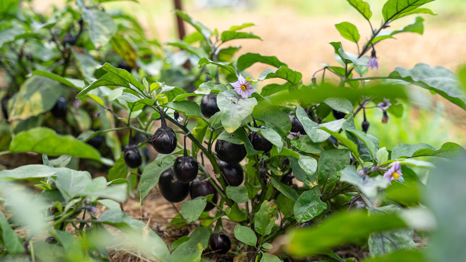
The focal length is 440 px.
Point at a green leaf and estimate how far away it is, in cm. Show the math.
Pixel: (339, 232)
Edges: (284, 246), (399, 217)
Size in pixels = sqrt((399 - 284)**2 + (246 - 217)**2) = 119 px
Actual size ~ 13.4 cm
Depth = focal length * actual size / size in pixels = 440 * 13.4 / 119 = 49.5 cm
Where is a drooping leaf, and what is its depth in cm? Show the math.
Pixel: (54, 144)
Edges: (13, 138), (112, 161)
Size in pixels = sqrt((112 - 13)**2 + (161 - 138)**2) = 102 px
Actual size ~ 14.8 cm
Depth = focal length * actual size / size in pixels = 440 * 14.8 / 102 = 63.8 cm
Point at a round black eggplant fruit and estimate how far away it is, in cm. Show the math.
Pixel: (186, 167)
Edges: (185, 135), (186, 183)
Size in pixels = sqrt((186 - 185)**2 + (183 - 135)**2) = 48 px
Actual size ~ 8.6 cm
Depth = focal length * actual size / size in pixels = 440 * 8.6 / 48 = 78.8 cm
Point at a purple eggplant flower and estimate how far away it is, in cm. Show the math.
Pixel: (243, 87)
Edges: (236, 81), (252, 93)
Size in pixels = sqrt((252 - 236)**2 + (93 - 81)**2) = 20 px
Actual size ~ 3.6 cm
Depth = focal length * actual size / size in pixels = 440 * 3.6 / 20 = 79.2 cm
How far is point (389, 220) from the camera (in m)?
0.493
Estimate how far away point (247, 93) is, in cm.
78.8
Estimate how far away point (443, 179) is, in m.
0.484
